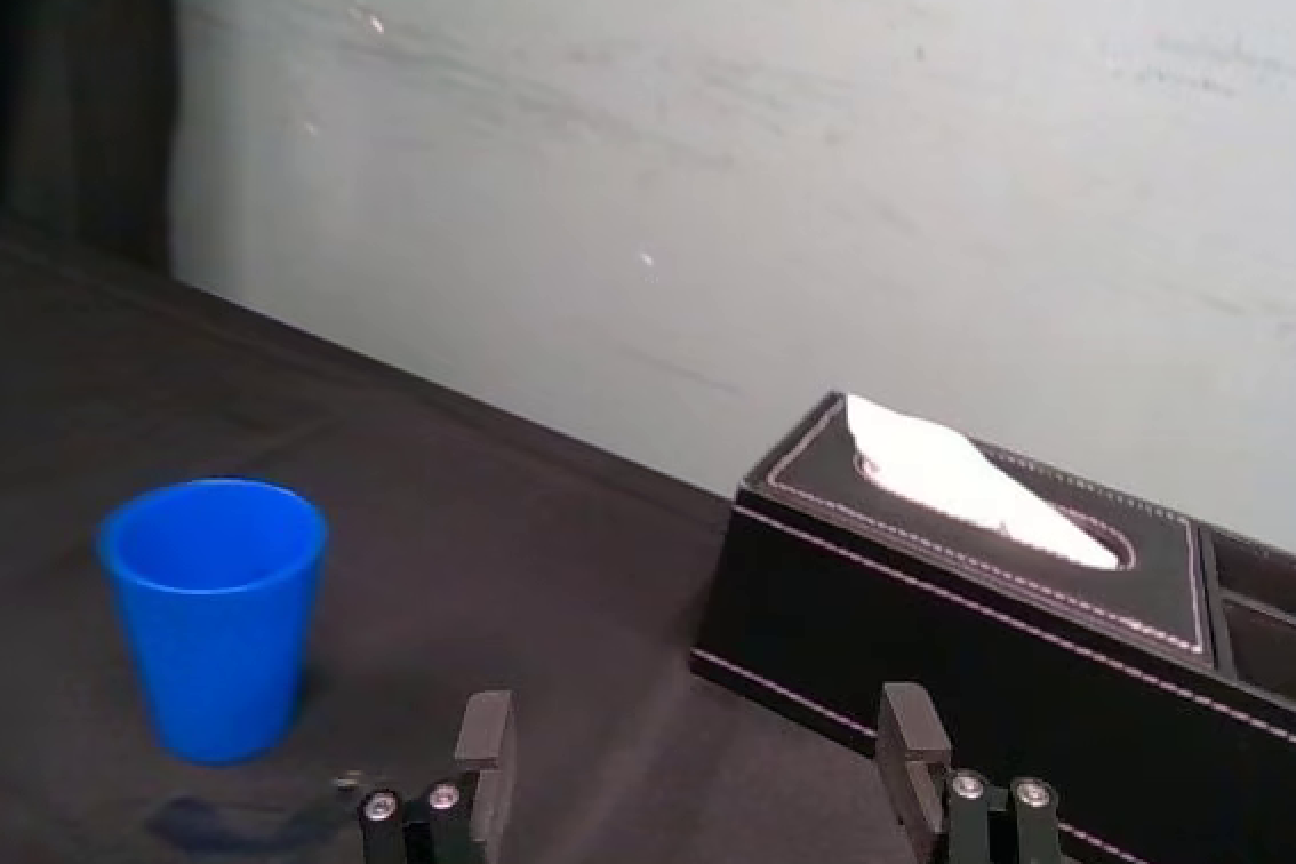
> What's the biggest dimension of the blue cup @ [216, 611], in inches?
I'd put the blue cup @ [216, 611] at 3.8 in.
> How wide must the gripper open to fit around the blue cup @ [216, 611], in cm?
6.0 cm
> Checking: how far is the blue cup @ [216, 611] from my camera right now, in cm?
Estimated at 26.3 cm.
